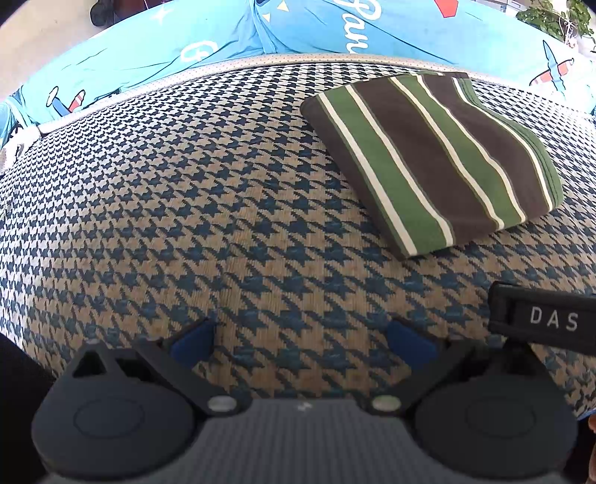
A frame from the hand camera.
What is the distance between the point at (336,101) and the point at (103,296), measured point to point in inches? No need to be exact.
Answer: About 10 in apart.
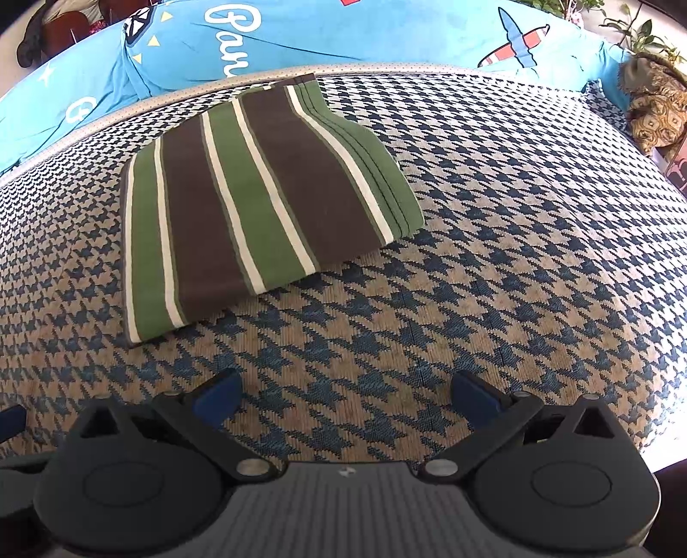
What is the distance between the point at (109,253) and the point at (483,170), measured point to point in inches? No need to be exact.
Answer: About 13 in apart.
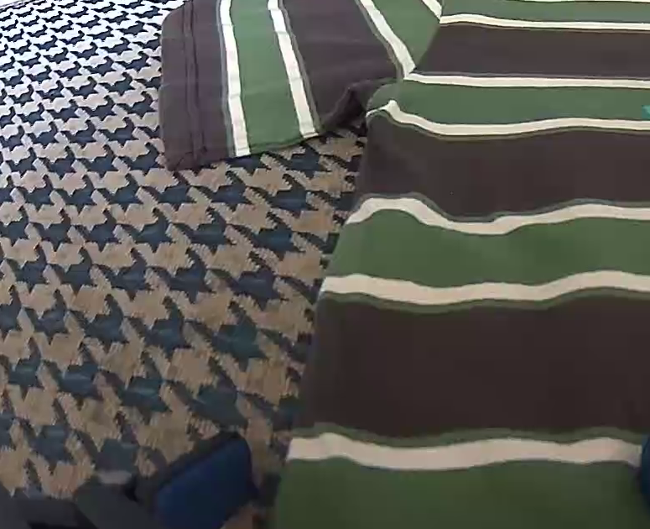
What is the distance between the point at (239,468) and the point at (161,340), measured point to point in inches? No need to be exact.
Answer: About 3 in apart.
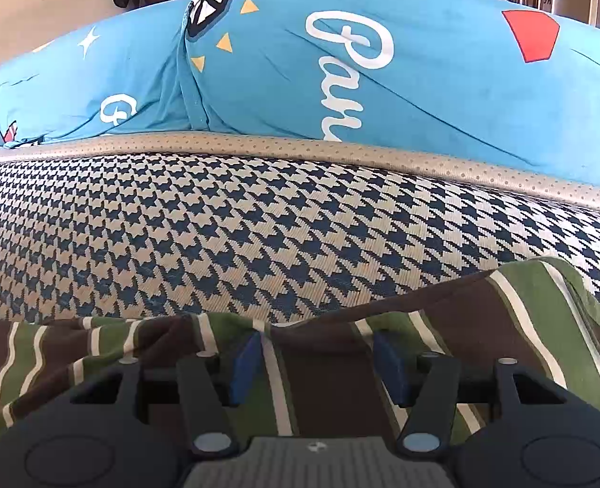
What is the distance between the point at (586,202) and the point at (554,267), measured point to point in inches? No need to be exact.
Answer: About 7 in apart.
